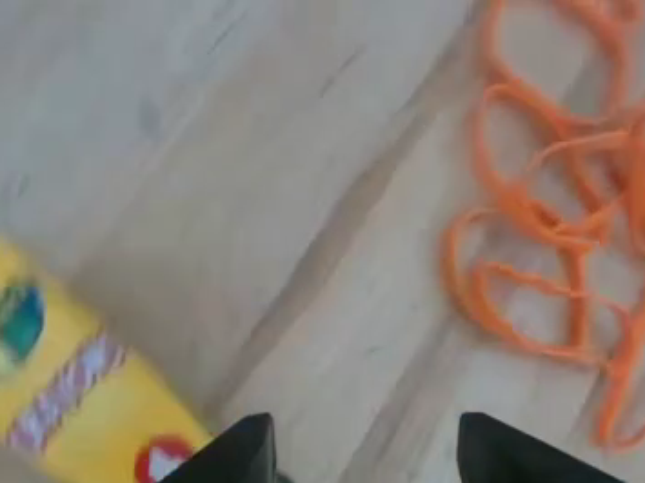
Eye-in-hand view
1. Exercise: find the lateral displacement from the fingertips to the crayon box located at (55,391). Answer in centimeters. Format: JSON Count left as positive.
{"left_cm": 6.5}
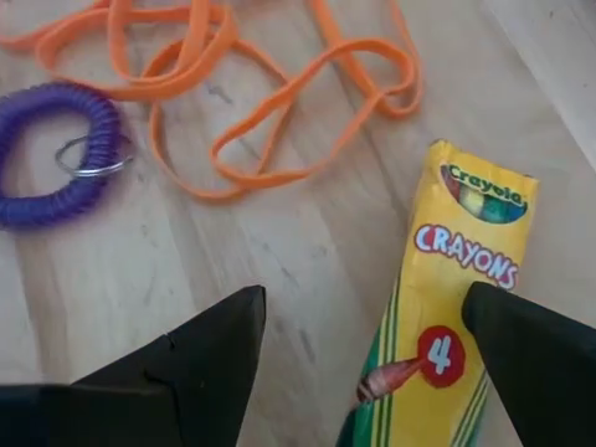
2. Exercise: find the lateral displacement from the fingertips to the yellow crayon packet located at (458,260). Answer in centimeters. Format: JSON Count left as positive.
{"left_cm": -2.2}
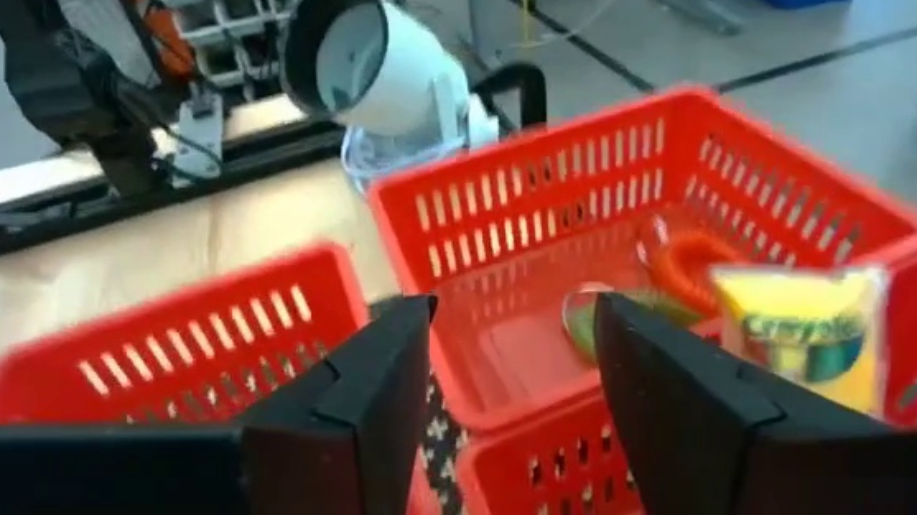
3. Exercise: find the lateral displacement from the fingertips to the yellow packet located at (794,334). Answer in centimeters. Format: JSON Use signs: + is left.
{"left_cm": -5.9}
